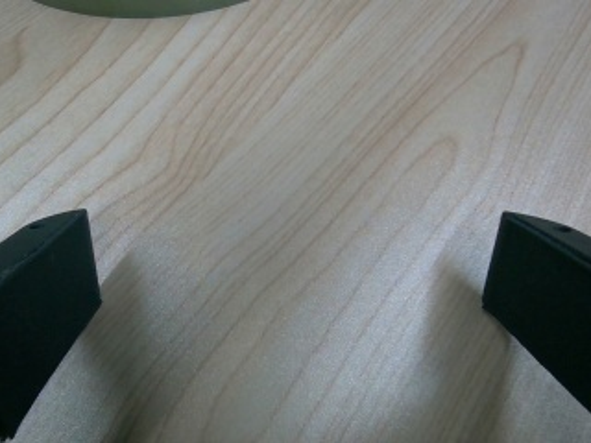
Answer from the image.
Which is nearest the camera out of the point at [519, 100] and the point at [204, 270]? The point at [204, 270].
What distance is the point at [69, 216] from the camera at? About 7.5 cm.
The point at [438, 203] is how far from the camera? About 11.0 cm.
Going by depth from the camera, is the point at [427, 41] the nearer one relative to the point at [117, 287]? No.
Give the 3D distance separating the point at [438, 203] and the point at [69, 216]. About 9.0 cm.
